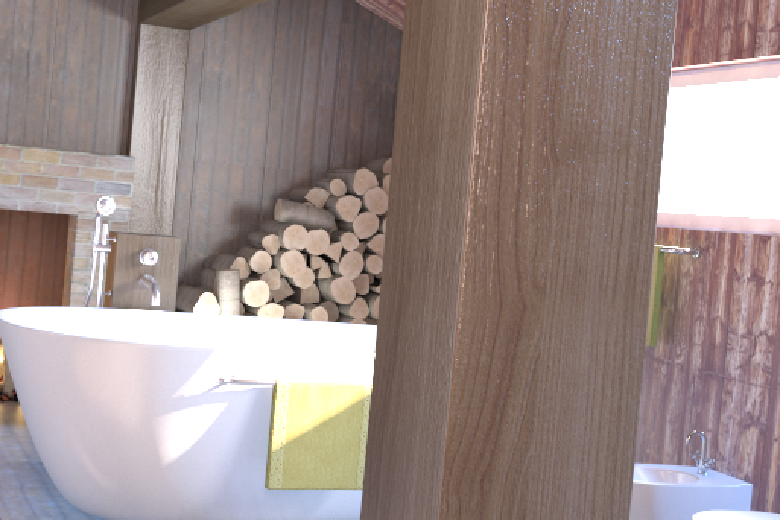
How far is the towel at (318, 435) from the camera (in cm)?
445.0
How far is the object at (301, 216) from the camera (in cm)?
689.0
